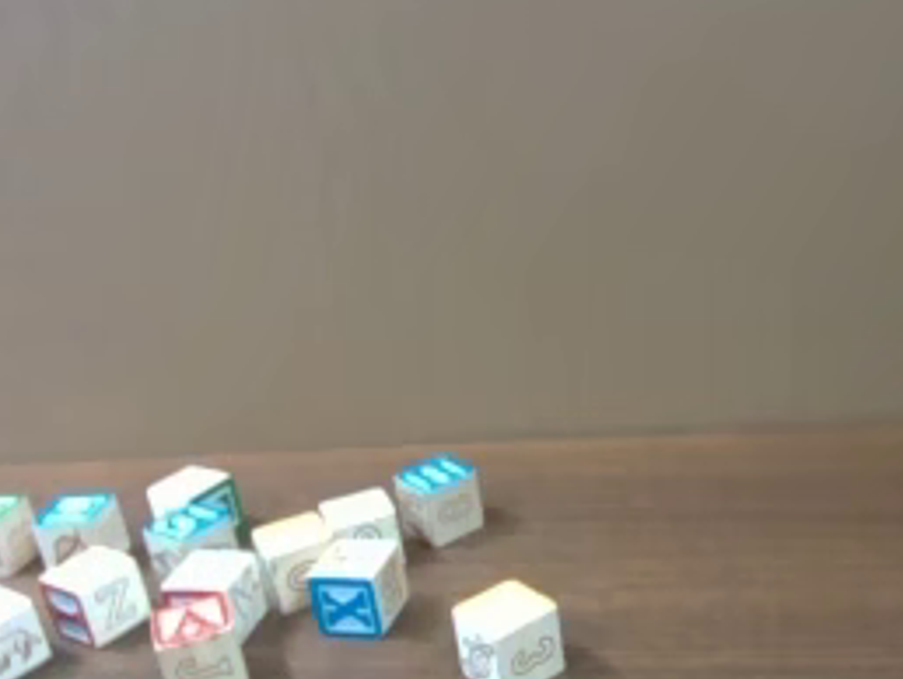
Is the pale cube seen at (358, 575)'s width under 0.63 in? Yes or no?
No.
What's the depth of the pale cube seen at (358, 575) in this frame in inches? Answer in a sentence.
The distance from the camera to the pale cube seen at (358, 575) is 18 in.
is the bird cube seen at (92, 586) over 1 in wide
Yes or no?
Yes.
